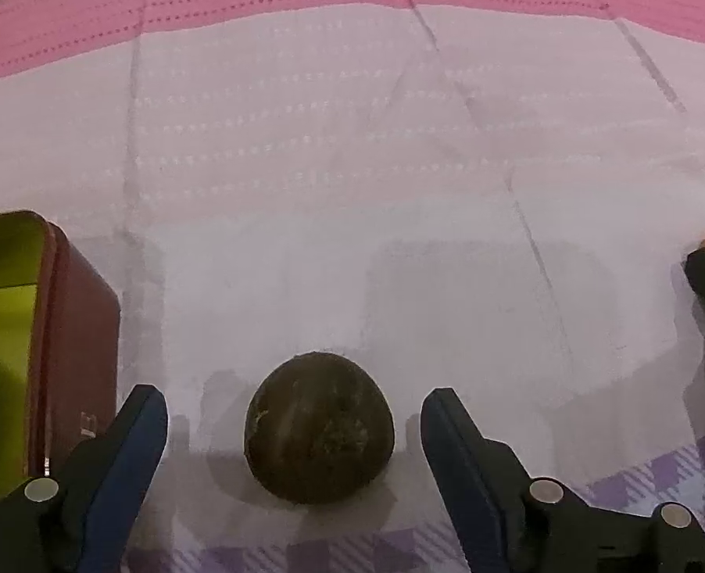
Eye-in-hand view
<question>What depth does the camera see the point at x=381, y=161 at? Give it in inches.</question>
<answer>7.4 inches</answer>
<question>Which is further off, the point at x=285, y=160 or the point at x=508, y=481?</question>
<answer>the point at x=285, y=160</answer>
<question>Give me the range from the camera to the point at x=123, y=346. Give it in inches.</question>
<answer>5.8 inches</answer>
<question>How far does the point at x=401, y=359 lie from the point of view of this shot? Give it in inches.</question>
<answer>6.0 inches</answer>
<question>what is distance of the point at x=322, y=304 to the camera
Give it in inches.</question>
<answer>6.3 inches</answer>
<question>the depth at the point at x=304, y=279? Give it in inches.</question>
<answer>6.4 inches</answer>
